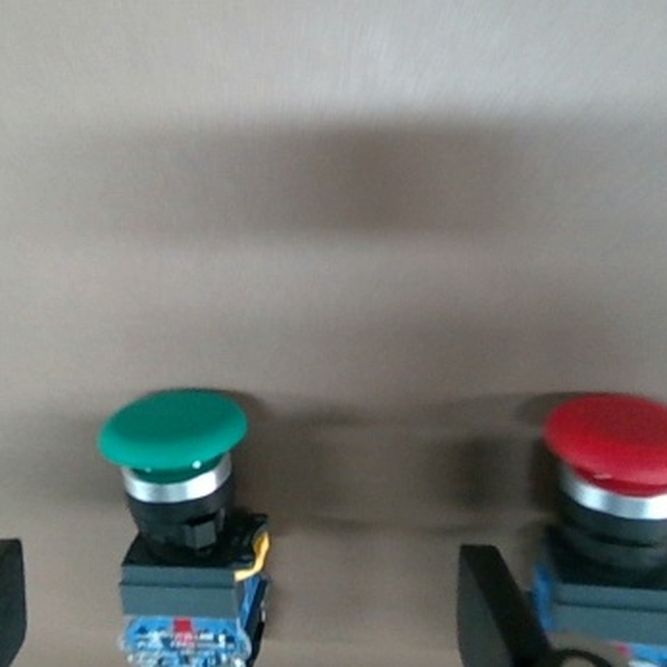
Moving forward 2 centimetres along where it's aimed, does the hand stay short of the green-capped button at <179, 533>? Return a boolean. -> True
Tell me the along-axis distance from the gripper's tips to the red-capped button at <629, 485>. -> 1.2 centimetres
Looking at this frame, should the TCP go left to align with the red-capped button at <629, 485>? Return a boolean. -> False
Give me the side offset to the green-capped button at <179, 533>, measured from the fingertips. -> 2.0 centimetres left
